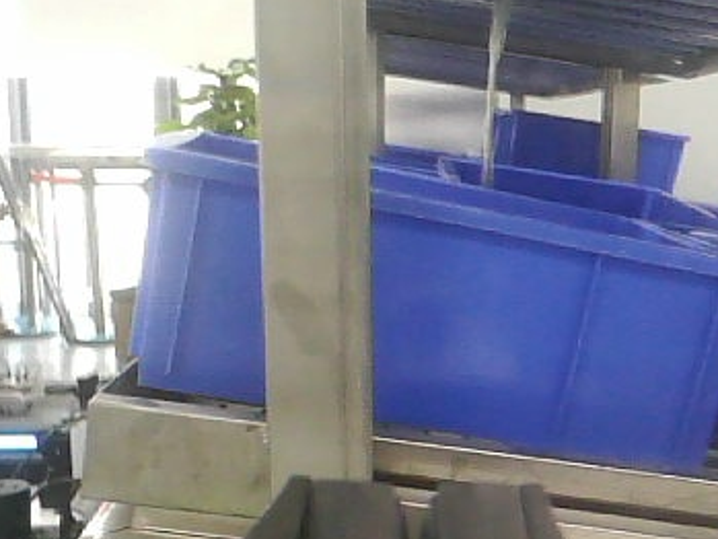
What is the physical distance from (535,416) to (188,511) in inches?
10.19

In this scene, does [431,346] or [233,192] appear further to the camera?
[431,346]

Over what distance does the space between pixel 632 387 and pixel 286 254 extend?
302 millimetres

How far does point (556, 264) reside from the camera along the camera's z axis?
2.389 ft

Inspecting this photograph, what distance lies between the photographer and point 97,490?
0.679 m

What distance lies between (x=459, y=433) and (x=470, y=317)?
8.5cm

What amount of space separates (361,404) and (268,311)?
0.079 meters

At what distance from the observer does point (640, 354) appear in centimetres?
74.4

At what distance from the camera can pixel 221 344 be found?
2.324 feet

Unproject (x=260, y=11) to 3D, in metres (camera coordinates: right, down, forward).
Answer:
(-0.054, -0.141, 0.564)

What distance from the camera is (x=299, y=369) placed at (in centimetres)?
60.9

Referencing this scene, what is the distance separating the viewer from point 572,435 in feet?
2.455

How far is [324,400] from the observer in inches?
24.03

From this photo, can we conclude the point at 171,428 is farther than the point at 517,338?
No

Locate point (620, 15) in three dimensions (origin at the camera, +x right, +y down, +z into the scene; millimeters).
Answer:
(449, -437, 1760)

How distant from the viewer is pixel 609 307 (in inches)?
29.02

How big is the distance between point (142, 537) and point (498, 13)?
0.934m

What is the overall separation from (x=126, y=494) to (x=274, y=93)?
0.292 m

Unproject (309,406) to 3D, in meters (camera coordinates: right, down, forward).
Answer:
(-0.030, 0.083, 0.611)

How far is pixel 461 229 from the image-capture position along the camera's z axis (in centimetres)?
71.5
